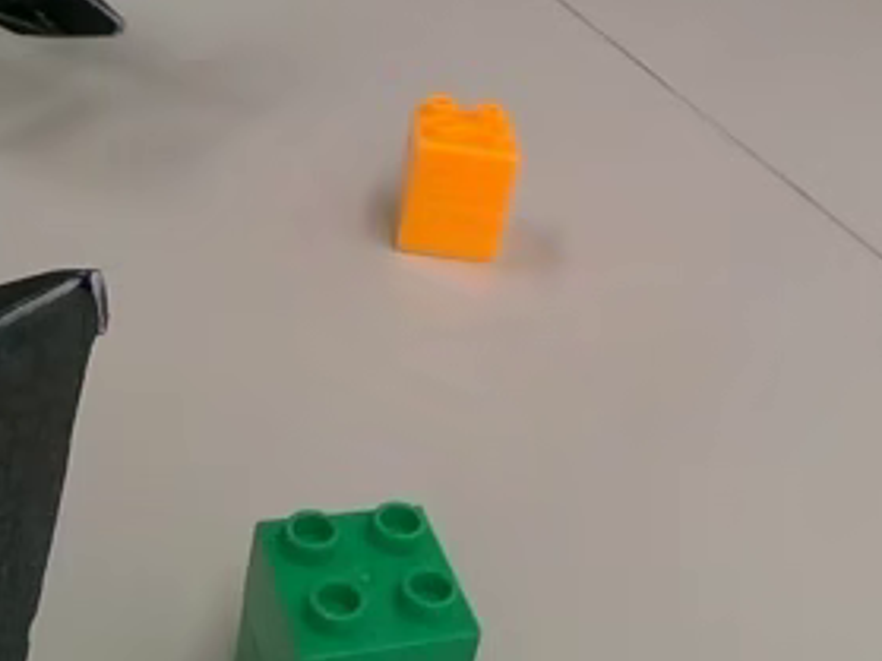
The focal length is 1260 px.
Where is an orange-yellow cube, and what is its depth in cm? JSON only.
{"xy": [456, 175], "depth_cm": 36.6}
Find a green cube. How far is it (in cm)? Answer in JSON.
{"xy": [358, 646], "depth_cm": 19.2}
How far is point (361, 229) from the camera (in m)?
0.385
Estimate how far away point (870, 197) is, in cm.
49.3
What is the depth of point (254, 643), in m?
0.213
